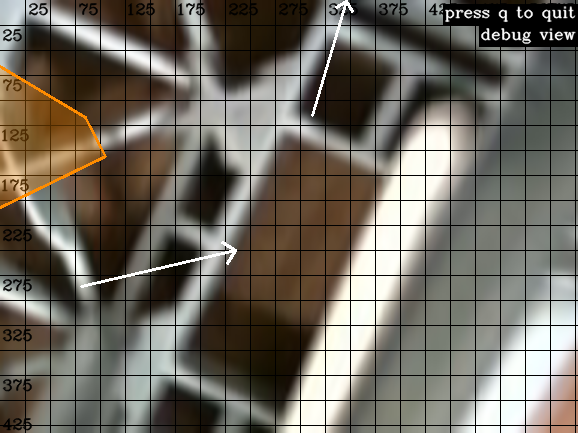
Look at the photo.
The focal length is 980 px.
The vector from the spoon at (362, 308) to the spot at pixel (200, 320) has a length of 3.1 cm.
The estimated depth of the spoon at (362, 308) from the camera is 19.2 cm.
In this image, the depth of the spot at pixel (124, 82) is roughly 18.6 cm.
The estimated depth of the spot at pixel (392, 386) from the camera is 18.3 cm.
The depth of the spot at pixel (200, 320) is 19.5 cm.
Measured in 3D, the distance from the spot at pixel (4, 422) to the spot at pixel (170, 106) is 7.1 cm.
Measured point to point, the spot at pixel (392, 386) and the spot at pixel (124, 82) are 7.5 cm apart.
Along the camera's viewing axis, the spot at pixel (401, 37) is 18.2 cm out.
